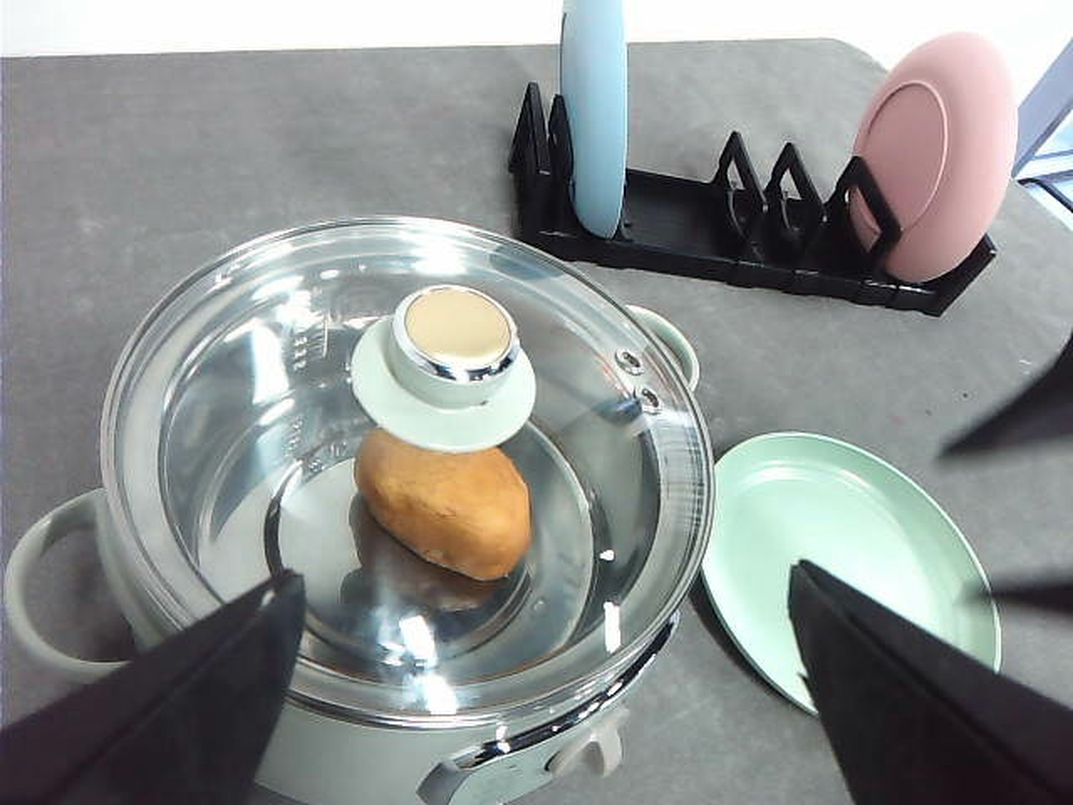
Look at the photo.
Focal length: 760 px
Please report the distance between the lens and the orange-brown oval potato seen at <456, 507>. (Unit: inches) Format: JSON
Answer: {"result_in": 13.3}
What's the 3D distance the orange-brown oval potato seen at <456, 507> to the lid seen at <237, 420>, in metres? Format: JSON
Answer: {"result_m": 0.112}
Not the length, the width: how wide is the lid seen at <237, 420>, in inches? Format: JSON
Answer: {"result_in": 9.3}
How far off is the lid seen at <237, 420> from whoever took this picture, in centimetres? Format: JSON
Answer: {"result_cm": 35.4}
